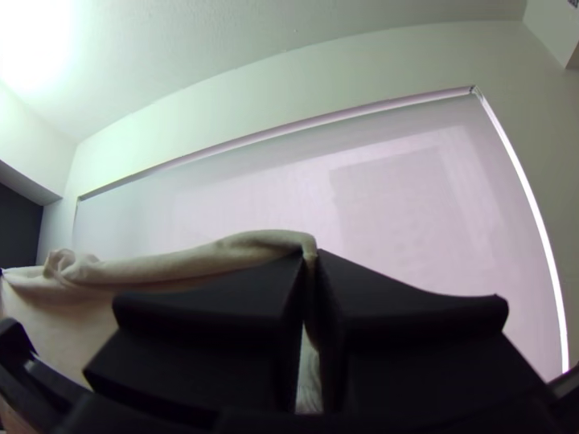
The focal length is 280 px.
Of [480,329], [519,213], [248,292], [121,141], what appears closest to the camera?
[480,329]

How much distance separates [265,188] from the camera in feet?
2.716

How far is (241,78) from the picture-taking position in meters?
0.981

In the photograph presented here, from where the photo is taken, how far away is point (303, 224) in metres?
0.767

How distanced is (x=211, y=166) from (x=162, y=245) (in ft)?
1.061

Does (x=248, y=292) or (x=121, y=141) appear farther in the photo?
(x=121, y=141)

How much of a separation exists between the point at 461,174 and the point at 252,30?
879 millimetres

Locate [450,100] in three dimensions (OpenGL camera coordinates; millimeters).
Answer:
(530, 374, -738)

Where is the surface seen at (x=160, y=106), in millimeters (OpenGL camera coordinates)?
(-594, 477, -1076)

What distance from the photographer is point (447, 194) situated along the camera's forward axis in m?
0.675

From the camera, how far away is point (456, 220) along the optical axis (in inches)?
25.62

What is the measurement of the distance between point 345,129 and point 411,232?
0.372 m

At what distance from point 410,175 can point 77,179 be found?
5.051 ft

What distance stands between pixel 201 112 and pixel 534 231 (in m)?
1.226

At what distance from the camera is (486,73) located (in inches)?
28.15

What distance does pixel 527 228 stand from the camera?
57.5 centimetres

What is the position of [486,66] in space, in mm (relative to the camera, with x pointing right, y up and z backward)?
(734, 548, -722)

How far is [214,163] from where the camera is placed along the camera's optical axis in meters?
0.908

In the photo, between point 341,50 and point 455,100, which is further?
point 341,50

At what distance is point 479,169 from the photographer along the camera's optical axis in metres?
0.662

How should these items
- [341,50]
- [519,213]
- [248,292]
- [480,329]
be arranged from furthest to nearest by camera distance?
[341,50] > [519,213] > [248,292] > [480,329]

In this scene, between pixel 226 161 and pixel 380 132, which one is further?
pixel 226 161

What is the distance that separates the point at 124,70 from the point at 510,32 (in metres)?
1.741
